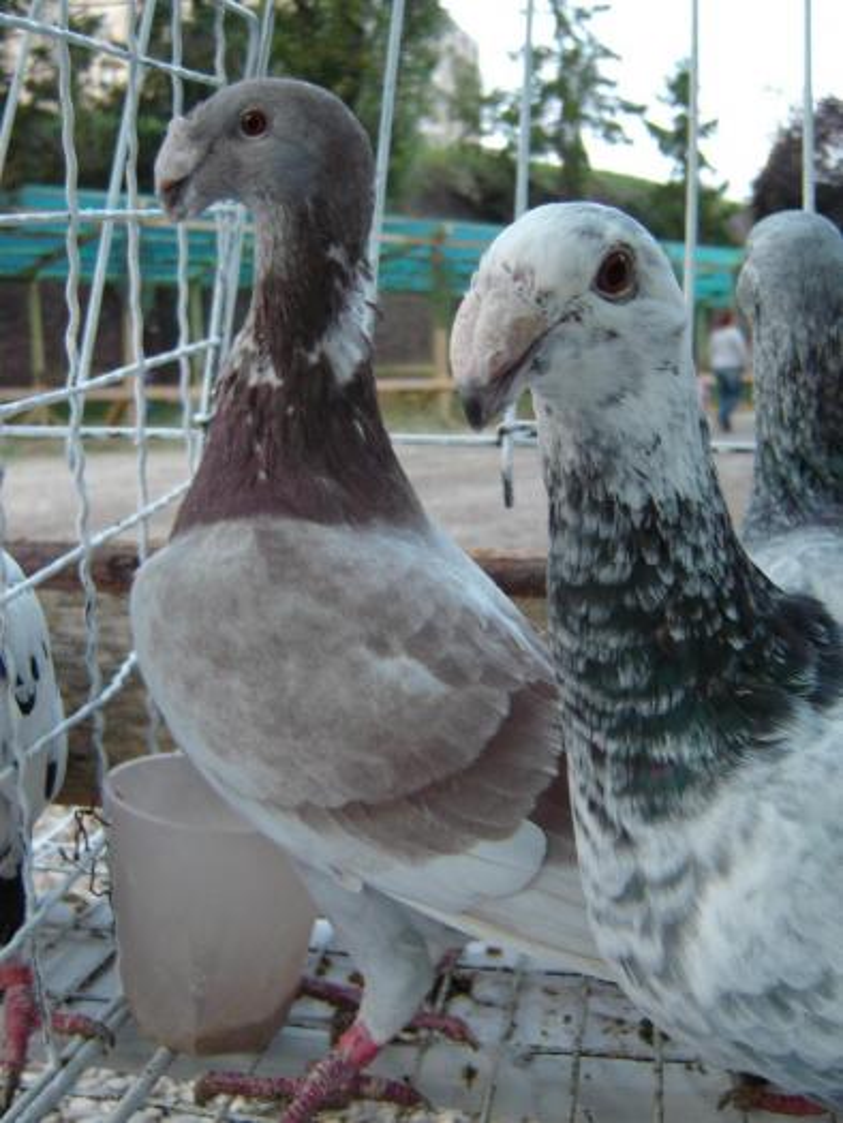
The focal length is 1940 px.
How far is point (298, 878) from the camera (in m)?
0.57
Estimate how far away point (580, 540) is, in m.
0.43
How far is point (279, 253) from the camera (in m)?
0.59
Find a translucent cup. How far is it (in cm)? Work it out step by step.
Position in the image: (200, 912)
Edge pixels: (150, 758), (244, 1051)
Size in the image = √((244 − 150)² + (1051 − 758)²) = 308 px
Physical size ≈ 9.0 cm
Depth = focal length × physical size / size in the image = 1940 × 9.0 / 308 = 56.7 cm
